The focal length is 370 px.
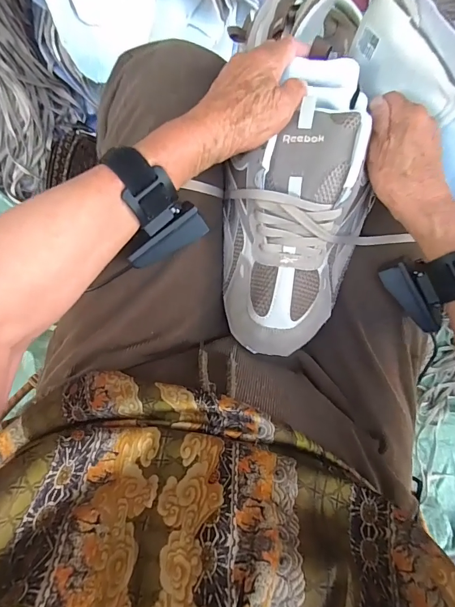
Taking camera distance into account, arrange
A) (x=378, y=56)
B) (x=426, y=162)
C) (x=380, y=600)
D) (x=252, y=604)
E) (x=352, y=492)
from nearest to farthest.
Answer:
(x=252, y=604), (x=380, y=600), (x=352, y=492), (x=426, y=162), (x=378, y=56)

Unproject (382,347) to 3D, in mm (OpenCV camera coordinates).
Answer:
(147, 42, 356)

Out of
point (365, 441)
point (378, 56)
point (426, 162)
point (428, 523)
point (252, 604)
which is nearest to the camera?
point (252, 604)

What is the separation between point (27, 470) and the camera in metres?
0.183

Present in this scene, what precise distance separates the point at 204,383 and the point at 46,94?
71.1 centimetres

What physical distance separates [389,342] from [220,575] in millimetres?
256

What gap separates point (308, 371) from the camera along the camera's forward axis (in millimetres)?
357

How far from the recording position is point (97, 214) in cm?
24.6

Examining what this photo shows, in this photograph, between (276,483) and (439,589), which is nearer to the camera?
(439,589)

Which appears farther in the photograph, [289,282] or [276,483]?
[289,282]

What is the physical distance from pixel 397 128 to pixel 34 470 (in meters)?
0.348

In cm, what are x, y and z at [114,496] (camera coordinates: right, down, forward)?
(-6.2, 10.7, 20.7)

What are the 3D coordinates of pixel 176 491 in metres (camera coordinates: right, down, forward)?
(-0.029, 0.107, 0.213)

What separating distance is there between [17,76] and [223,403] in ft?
2.385

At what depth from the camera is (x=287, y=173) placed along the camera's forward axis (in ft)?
1.016

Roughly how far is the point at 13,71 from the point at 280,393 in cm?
73.2

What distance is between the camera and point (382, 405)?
0.346m

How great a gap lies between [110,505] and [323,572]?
11.4 cm

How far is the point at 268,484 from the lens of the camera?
0.225 metres

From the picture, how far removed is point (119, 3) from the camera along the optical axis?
21.80 inches

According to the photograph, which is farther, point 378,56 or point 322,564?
point 378,56

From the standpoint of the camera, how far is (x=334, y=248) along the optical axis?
1.130 feet

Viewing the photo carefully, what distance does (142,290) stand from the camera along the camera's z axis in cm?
33.3
